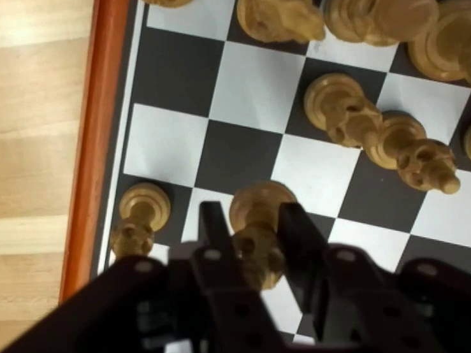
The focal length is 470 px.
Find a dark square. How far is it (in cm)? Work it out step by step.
Pixel: (241, 147)
Edges: (202, 153), (272, 167)
Apparent span = √((272 - 202)² + (167 - 153)²) = 71 px
True span ≈ 3.9 cm
Depth = focal length · true span / apparent span = 470 · 3.9 / 71 = 25.8 cm
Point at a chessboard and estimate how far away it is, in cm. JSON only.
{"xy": [212, 133], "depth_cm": 25.1}
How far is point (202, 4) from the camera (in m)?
0.227
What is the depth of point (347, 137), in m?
0.190
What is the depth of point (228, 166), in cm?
25.6
